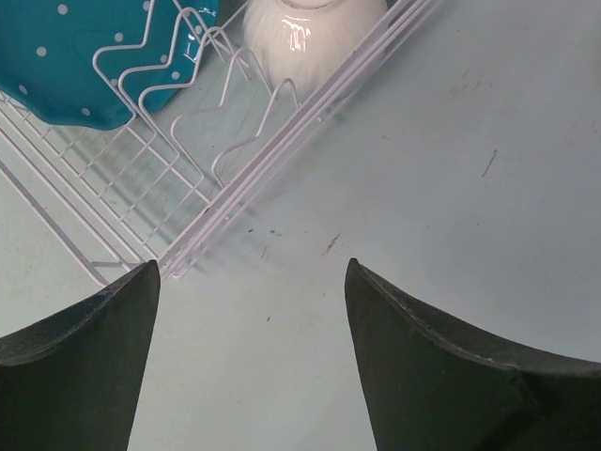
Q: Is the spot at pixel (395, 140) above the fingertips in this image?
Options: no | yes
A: yes
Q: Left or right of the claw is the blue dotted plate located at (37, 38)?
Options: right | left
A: left
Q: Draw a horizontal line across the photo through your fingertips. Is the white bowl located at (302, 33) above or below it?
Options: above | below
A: above
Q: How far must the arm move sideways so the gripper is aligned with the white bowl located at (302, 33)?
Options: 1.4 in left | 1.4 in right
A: 1.4 in right
